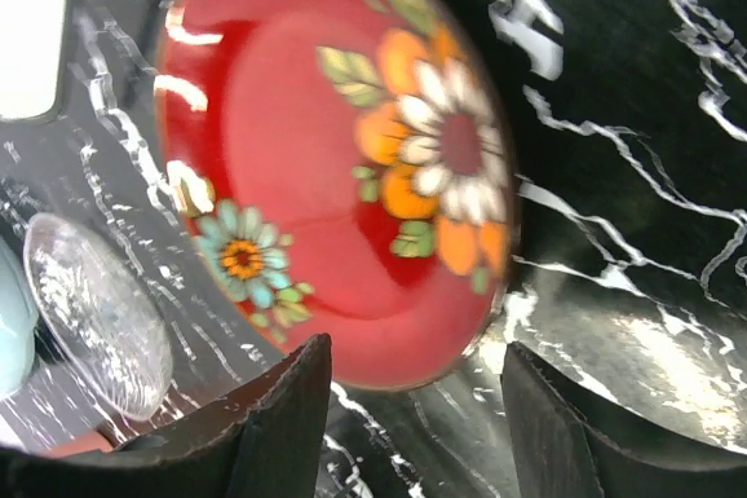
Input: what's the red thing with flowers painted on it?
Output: it looks like a shiny red decorative plate.
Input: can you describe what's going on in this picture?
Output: a gripper's two black fingers are reaching over a glossy black surface with white marble-like veins. a red plate with painted flowers sits in front of them, and on the left there's a clear oval object along with a few other things that are partly cut off.
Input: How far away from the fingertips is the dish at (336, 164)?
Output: 0.074 metres
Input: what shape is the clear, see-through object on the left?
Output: a rounded oval
